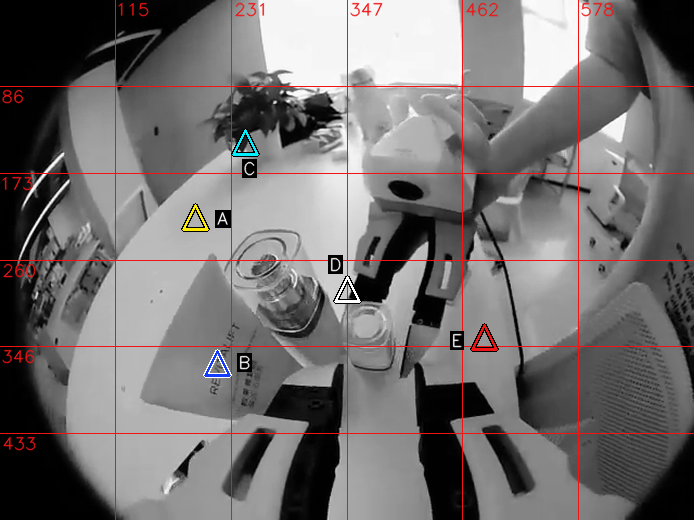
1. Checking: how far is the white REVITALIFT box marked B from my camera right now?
6.6 cm
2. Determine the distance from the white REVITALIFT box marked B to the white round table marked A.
64.4 cm
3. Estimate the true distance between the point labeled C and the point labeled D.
63.2 cm
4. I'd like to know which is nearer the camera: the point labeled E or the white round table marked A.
the point labeled E
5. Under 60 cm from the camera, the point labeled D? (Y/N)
Y
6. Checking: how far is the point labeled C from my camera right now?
57.5 cm
